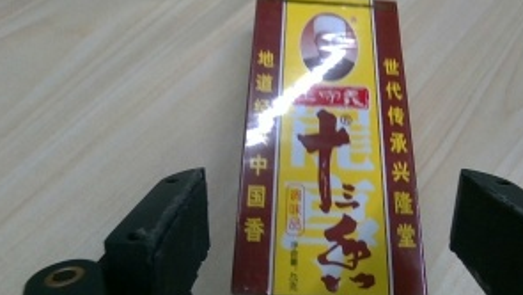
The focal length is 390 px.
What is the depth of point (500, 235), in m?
0.083
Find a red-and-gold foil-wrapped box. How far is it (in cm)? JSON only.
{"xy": [330, 247], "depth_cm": 11.7}
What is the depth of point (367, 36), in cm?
15.0
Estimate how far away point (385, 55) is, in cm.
14.7
